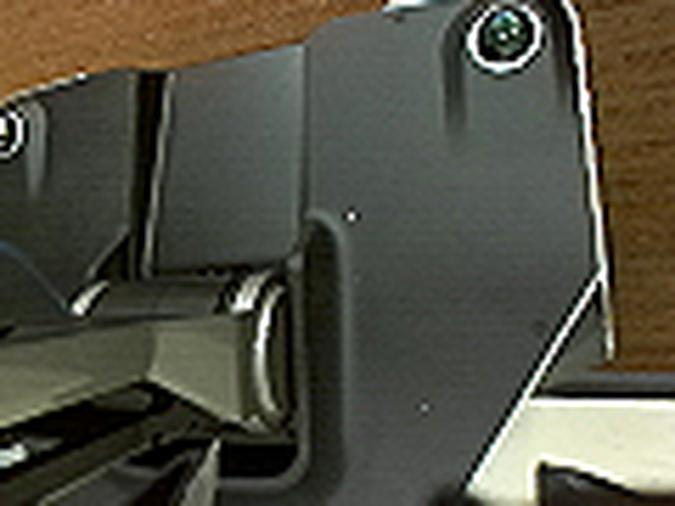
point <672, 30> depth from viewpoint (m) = 0.552
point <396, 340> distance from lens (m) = 0.403
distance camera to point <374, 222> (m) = 0.426
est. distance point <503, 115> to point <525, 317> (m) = 0.161
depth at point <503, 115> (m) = 0.414
